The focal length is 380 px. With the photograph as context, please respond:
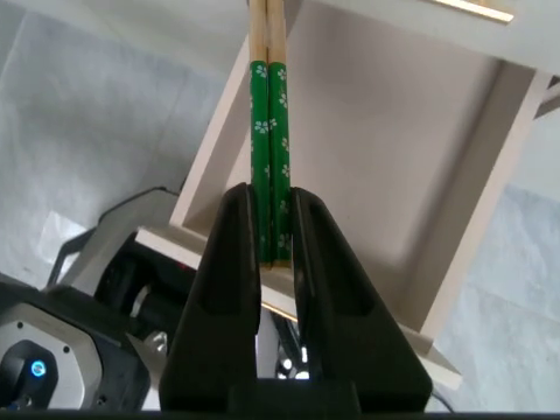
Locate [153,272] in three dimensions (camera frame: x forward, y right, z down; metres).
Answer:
(0.876, -0.300, 0.148)

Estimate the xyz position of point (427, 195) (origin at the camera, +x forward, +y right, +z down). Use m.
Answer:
(0.643, 0.238, -0.024)

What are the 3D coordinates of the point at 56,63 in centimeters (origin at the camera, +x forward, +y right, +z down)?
(107.8, -67.2, -44.1)

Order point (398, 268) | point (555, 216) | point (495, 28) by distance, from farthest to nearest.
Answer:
1. point (555, 216)
2. point (398, 268)
3. point (495, 28)

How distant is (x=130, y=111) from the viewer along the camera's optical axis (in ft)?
3.462

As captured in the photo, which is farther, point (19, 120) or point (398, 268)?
point (19, 120)

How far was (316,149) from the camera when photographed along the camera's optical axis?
661 millimetres

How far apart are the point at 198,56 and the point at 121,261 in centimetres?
47.0

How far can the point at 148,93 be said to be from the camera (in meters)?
1.048

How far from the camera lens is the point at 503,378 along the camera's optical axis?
963 millimetres

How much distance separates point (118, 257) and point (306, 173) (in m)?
0.454

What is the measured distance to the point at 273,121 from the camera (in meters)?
0.163

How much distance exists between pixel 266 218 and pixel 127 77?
42.35 inches

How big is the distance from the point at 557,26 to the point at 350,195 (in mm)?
352

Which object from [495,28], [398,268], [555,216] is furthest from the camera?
[555,216]

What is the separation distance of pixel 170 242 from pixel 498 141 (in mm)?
408

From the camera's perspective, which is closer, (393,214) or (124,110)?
(393,214)

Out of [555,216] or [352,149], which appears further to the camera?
[555,216]

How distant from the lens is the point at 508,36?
385 mm

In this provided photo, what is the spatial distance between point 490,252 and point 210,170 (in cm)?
76.6

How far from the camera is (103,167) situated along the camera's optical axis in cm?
106.5

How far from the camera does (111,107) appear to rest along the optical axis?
1.062 meters

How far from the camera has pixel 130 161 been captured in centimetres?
105.5
